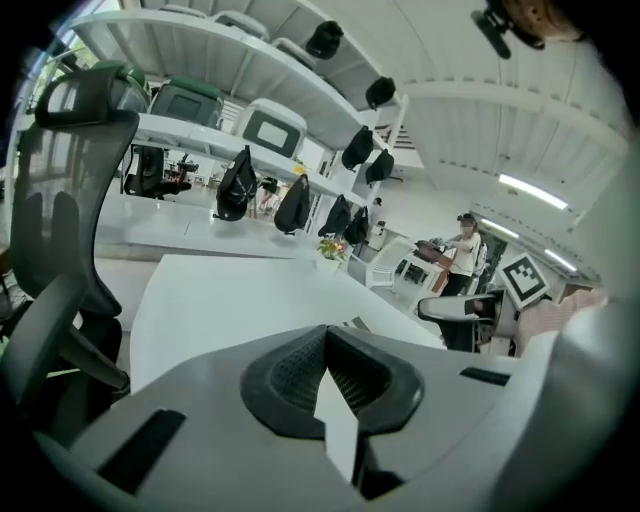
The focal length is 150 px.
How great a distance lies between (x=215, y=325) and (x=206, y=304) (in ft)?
0.184

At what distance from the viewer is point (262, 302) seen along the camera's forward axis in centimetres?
31.4

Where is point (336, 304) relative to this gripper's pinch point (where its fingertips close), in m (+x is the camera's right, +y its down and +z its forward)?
(0.031, 0.087, 0.300)

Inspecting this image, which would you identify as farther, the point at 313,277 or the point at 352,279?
the point at 352,279

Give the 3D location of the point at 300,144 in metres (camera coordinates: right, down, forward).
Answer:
(-0.103, -0.516, 0.614)

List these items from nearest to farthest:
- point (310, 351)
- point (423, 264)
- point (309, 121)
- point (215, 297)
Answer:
1. point (310, 351)
2. point (215, 297)
3. point (309, 121)
4. point (423, 264)

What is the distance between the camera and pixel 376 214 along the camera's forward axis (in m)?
4.443

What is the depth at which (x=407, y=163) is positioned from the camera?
315.0 centimetres

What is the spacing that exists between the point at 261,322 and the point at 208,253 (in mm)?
447

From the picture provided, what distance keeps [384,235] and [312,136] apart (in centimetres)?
360.6

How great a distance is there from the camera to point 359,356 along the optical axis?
0.074 m

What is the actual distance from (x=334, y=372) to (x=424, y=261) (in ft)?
6.679

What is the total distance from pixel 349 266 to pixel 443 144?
9.530ft

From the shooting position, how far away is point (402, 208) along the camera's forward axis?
3.976 meters

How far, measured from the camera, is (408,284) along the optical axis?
3302 millimetres

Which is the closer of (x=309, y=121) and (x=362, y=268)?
(x=309, y=121)

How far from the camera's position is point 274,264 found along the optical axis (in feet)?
1.635

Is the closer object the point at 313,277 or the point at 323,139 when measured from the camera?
the point at 313,277

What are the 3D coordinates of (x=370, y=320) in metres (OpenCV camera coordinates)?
(0.133, 0.183, 0.389)

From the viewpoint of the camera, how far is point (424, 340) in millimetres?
366

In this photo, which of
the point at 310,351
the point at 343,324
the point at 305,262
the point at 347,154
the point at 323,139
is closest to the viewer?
the point at 310,351

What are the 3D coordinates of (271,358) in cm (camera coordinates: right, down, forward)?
(-2.5, 5.1, 6.3)

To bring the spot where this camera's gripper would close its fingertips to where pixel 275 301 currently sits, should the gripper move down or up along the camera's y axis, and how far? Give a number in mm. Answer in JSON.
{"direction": "down", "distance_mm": 56}

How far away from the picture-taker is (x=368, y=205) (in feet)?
3.261

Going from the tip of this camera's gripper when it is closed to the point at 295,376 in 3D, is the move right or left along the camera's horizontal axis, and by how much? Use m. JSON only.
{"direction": "left", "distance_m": 0.023}

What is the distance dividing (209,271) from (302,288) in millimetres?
253

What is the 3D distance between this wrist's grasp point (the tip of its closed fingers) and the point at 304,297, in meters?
0.293
